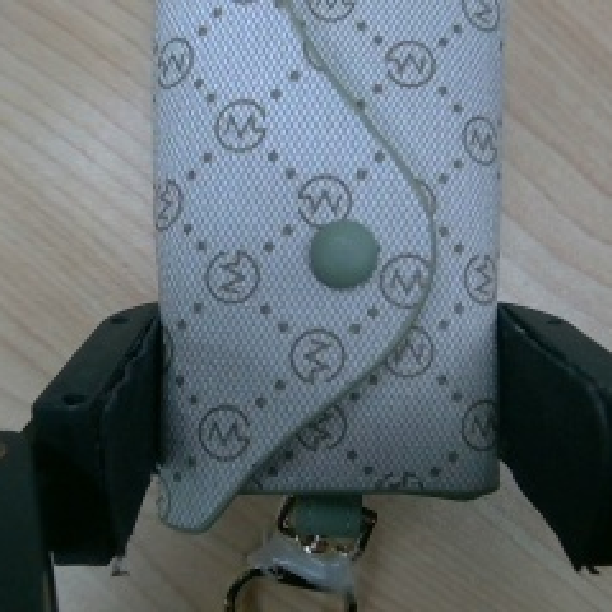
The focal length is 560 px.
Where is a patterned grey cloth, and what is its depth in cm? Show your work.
Position in the image: (330, 95)
Edge pixels: (161, 265), (495, 265)
Apparent size = 495 - 161 = 334 px
True size ≈ 5.2 cm
Depth = focal length · true size / apparent size = 560 · 5.2 / 334 = 8.7 cm
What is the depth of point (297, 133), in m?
0.083
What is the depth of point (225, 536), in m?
0.124
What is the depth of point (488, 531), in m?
0.125
